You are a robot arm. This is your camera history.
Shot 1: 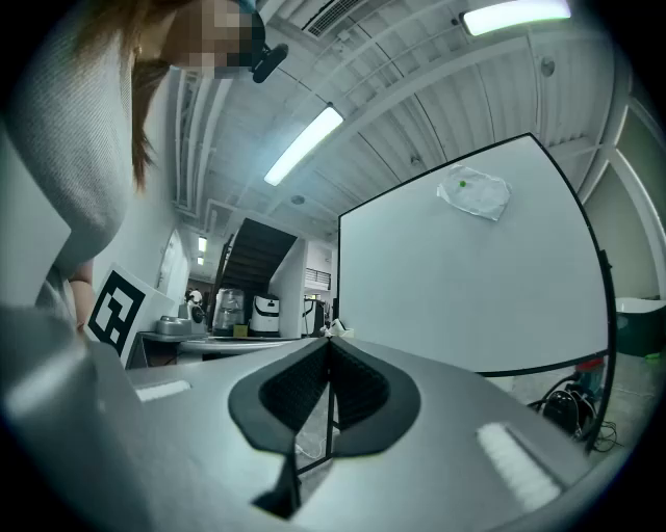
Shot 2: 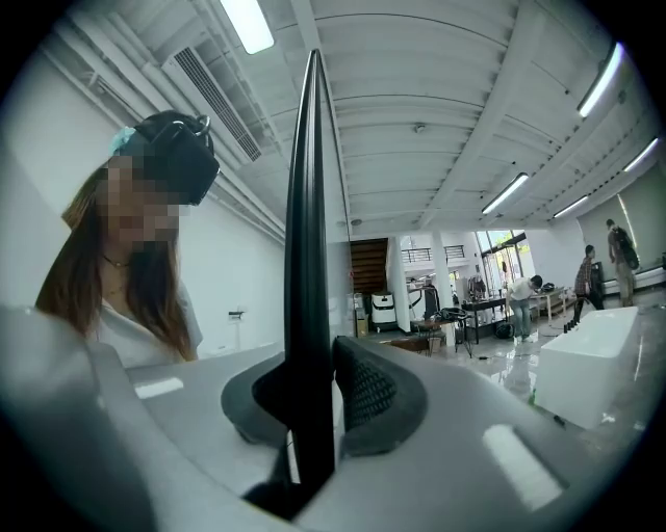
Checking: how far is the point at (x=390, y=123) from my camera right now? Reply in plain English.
The point at (x=390, y=123) sits 1.129 meters from the camera.
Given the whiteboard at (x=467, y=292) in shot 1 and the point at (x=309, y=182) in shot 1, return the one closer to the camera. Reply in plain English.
Of the two, the whiteboard at (x=467, y=292) in shot 1 and the point at (x=309, y=182) in shot 1, the one nearest the camera is the whiteboard at (x=467, y=292) in shot 1.
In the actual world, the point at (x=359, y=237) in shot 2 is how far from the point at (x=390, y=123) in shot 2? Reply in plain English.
The 3D distance between the point at (x=359, y=237) in shot 2 and the point at (x=390, y=123) in shot 2 comes to 2.339 meters.
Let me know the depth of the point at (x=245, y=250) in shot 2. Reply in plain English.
The z-distance from the camera to the point at (x=245, y=250) in shot 2 is 2.150 meters.
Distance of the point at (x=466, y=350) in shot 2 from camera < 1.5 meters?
no
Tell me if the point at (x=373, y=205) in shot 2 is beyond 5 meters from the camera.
no
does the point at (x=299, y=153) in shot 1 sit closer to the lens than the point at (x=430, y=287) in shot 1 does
no
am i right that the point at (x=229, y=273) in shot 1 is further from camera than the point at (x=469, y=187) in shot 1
yes
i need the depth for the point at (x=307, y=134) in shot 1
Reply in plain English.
From the lens, the point at (x=307, y=134) in shot 1 is about 1.104 meters away.
